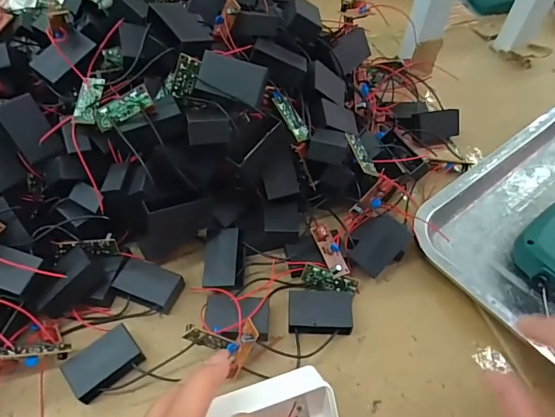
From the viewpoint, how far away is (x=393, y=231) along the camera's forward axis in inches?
12.83

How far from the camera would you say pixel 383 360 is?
30.0 cm

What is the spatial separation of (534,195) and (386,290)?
0.191 metres

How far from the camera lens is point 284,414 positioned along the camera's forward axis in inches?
10.13

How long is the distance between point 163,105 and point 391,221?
200 millimetres

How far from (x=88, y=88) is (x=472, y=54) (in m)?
0.491

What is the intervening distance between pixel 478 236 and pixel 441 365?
12.9 cm

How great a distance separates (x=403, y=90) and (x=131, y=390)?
15.74 inches

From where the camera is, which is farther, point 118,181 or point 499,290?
point 499,290

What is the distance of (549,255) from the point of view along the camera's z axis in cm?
31.7

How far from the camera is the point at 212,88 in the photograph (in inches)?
11.64

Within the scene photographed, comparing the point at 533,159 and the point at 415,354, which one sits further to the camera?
the point at 533,159

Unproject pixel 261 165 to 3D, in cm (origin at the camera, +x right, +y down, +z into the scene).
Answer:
(-1.3, -3.5, 33.1)

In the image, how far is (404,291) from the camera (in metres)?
0.336

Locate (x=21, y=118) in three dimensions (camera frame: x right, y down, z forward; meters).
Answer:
(-0.193, -0.068, 0.307)

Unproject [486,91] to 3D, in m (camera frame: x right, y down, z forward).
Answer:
(0.259, -0.145, 0.504)

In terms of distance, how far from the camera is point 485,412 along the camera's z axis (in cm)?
27.6

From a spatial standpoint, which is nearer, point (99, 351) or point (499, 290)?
point (99, 351)

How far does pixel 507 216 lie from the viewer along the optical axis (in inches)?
15.00

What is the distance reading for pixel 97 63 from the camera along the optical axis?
34.0 cm

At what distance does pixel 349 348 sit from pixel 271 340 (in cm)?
5.9

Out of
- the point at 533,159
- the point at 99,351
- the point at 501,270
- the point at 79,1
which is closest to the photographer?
the point at 99,351

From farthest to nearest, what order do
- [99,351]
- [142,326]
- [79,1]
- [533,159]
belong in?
[533,159]
[79,1]
[142,326]
[99,351]
